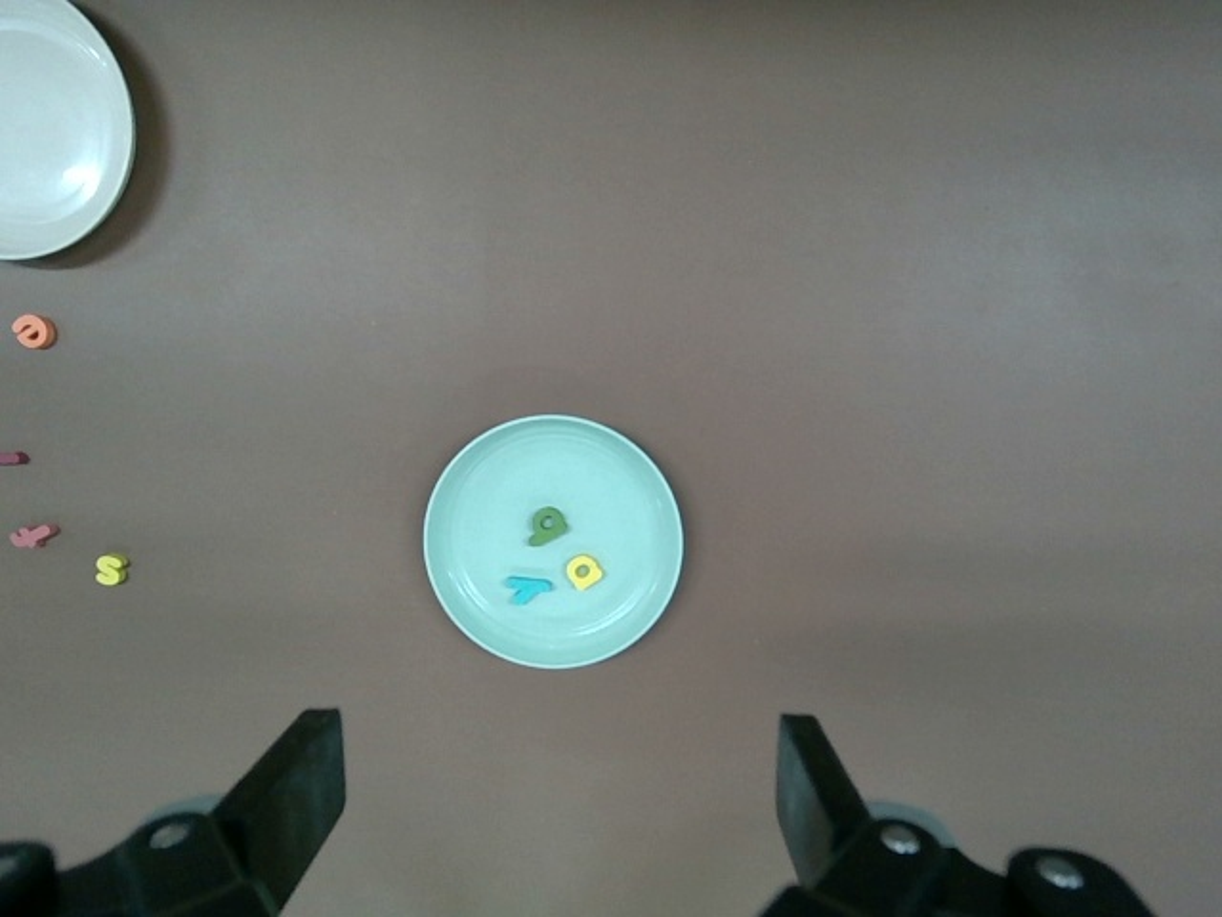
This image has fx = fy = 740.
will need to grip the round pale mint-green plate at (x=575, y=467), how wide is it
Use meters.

0.198 meters

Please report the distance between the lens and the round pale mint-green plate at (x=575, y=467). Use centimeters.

57.5 centimeters

